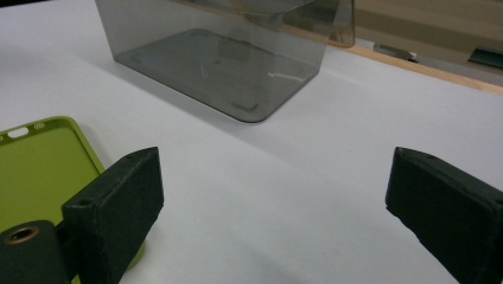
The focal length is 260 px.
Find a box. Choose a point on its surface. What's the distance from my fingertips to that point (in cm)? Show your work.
Where the fingertips would meet: at (271, 156), depth ~ 11.2 cm
Box: at (233, 50), depth ~ 20.2 cm
Forward = object depth - fingertip depth = 20.2 - 11.2 = 9.0 cm
Right of the fingertips ~ -2.3 cm
Down from the fingertips ~ -7.8 cm
Total distance = sqrt(forward**2 + right**2 + down**2) = sqrt(9.0**2 + (-2.3)**2 + (-7.8)**2) = 12.1 cm
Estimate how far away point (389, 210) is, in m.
0.10
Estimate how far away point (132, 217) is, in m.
0.07
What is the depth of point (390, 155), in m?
0.22
